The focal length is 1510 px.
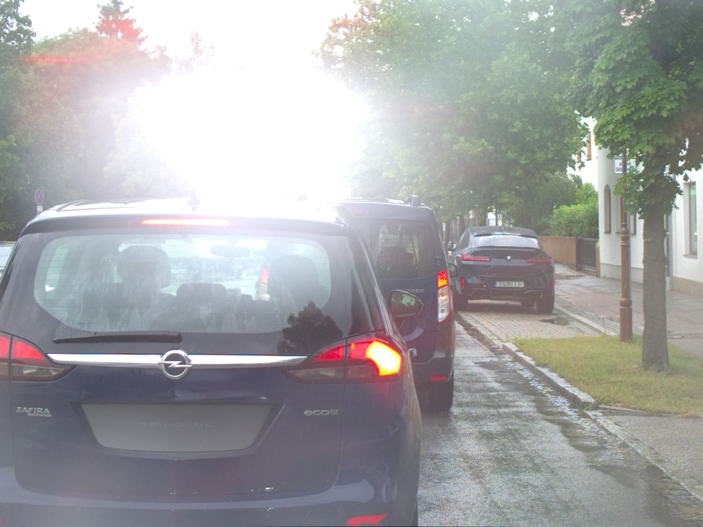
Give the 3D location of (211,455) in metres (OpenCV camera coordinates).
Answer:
(-0.49, 0.67, 5.27)

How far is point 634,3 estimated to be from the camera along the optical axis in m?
13.8

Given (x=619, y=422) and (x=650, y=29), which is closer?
(x=619, y=422)

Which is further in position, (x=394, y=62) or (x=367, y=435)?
(x=394, y=62)

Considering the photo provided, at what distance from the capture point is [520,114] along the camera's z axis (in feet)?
127

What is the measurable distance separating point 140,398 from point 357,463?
80 centimetres

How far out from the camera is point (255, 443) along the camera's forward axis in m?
5.30

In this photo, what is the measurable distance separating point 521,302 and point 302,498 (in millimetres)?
22727

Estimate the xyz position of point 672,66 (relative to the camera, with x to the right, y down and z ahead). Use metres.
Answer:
(3.20, -1.95, 14.97)

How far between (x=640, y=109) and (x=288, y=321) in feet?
28.5

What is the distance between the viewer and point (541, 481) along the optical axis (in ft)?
30.2

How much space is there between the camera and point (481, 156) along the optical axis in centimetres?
3869

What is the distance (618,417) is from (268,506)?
7729 mm

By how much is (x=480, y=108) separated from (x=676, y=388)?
84.1ft

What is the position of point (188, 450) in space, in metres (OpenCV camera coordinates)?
(-0.57, 0.65, 5.30)

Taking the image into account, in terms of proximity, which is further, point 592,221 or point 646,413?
point 592,221

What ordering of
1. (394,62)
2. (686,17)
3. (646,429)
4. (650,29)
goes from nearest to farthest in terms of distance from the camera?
(646,429), (686,17), (650,29), (394,62)

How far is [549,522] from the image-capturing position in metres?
7.92

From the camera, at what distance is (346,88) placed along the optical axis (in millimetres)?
46040

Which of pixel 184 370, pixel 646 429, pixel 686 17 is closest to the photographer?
pixel 184 370

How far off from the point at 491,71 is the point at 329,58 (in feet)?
14.7

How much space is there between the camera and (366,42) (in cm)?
3906

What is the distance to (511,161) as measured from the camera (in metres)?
40.1
